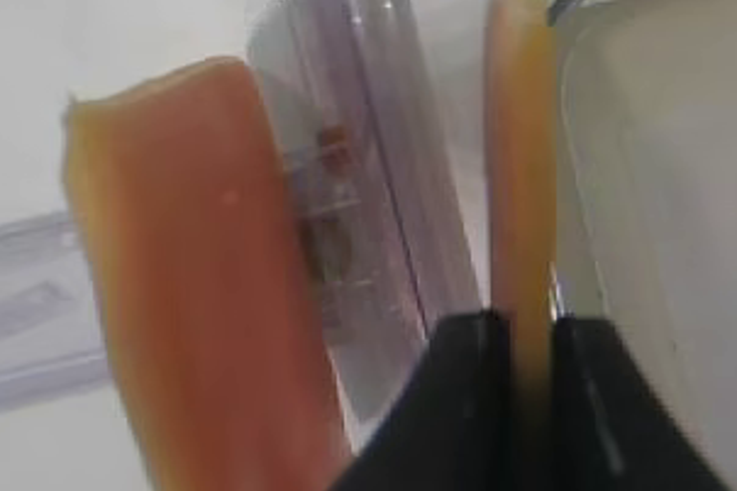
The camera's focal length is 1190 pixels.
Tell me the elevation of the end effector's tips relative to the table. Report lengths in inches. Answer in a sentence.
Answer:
The tips are 4.3 inches up.
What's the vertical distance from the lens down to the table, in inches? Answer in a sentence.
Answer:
The camera is at 8.8 inches.
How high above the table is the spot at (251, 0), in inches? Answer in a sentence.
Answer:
It's 0.0 inches up.
